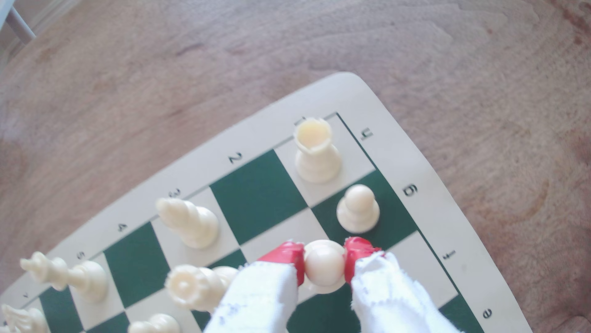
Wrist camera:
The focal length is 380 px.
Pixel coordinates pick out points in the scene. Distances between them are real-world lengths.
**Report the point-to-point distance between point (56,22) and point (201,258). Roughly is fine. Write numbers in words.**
Thirty-one centimetres.

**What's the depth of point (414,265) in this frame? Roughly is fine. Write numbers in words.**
Sixteen centimetres.

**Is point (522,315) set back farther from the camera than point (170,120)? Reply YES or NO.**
NO.

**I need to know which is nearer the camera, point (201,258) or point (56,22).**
Point (201,258).

